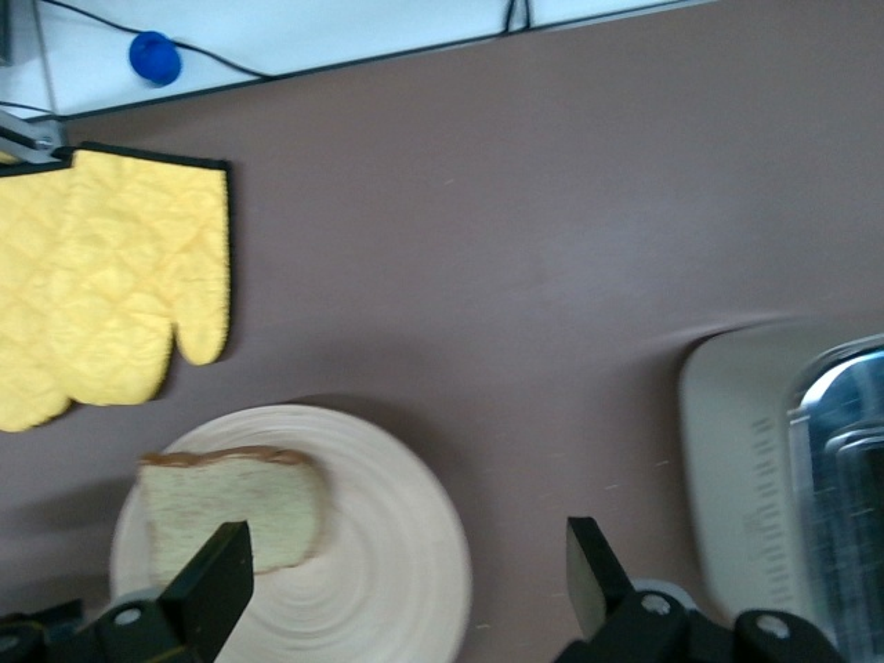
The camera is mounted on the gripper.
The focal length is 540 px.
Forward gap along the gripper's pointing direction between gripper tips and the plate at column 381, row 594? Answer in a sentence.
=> Projected onto the approach axis, the distance from the fingertips to the plate at column 381, row 594 comes to 28.3 cm.
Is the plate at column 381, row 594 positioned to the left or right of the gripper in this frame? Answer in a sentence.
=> Relative to my fingers, the plate at column 381, row 594 is on my left.
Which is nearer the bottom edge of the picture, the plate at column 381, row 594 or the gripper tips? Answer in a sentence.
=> The plate at column 381, row 594 is closer to the bottom edge than the gripper tips.
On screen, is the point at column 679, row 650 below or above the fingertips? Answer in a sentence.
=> In the photo, the point at column 679, row 650 is below the fingertips.
